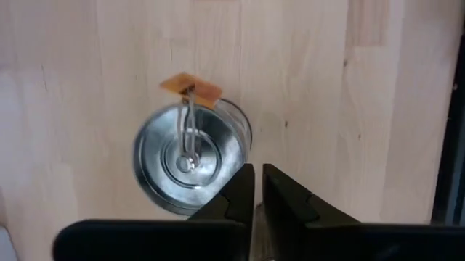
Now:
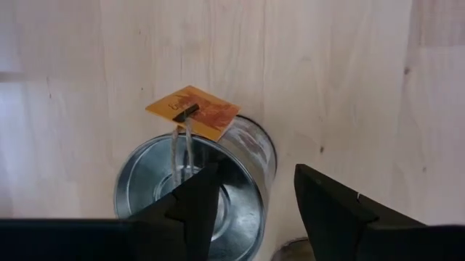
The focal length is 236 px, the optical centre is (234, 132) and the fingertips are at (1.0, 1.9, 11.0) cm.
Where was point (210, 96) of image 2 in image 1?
[200, 79]
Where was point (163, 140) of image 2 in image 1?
[171, 109]
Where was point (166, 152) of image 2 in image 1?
[173, 118]
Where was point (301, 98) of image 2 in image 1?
[270, 84]
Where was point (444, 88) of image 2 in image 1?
[371, 76]
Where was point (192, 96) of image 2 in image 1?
[186, 79]
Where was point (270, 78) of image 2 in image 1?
[245, 68]
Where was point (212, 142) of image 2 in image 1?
[210, 109]
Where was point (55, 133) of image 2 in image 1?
[51, 121]
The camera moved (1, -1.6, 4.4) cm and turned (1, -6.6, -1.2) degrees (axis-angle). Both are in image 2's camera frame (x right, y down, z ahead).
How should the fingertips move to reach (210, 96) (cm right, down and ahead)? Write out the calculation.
Match in image 1: (200, 79)
Lens distortion: small
Corrected for the turn = (200, 79) rotated by (-1, 6.6, 1.2) degrees = (229, 83)
Disparity in x = 229 − 210 = 19 px
Pixels from centre = 229 − 234 = -5 px
Depth = (focal length × move right − pixels from centre × move ahead) ÷ disparity = (236 × 1 − (-5) × 4.4) ÷ 19 = (236 − (-22)) ÷ 19 = 258 ÷ 19 = 13.6 cm
Right of the camera = (x − centre x) × depth ÷ focal length = (210 − 234) × 13.6 ÷ 236 = -1.4 cm
Down from the camera = (y − centre y) × depth ÷ focal length = (96 − 132) × 13.6 ÷ 236 = -2.1 cm
From the fingertips = (right, down, depth) − fingertips = (-1.4, -2.1, 13.6) − (1.0, 1.9, 11.0) = (-2.4, -4.0, 2.6) cm
Is that point where the fingertips would close? no
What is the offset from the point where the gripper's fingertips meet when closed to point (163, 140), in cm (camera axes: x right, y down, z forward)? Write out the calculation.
Match in image 1: (171, 109)
Lens distortion: small
Corrected for the turn = (171, 109) rotated by (-1, 6.6, 1.2) degrees = (200, 113)
Disparity in x = 200 − 163 = 37 px
Pixels from centre = 200 − 234 = -34 px
Depth = (focal length × move right − pixels from centre × move ahead) ÷ disparity = (236 × 1 − (-34) × 4.4) ÷ 37 = (236 − (-149.6)) ÷ 37 = 385.6 ÷ 37 = 10.4 cm
Right of the camera = (x − centre x) × depth ÷ focal length = (163 − 234) × 10.4 ÷ 236 = -3.1 cm
Down from the camera = (y − centre y) × depth ÷ focal length = (140 − 132) × 10.4 ÷ 236 = 0.4 cm
From the fingertips = (right, down, depth) − fingertips = (-3.1, 0.4, 10.4) − (1.0, 1.9, 11.0) = (-4.1, -1.5, -0.6) cm
Is that point where the fingertips would close? maybe
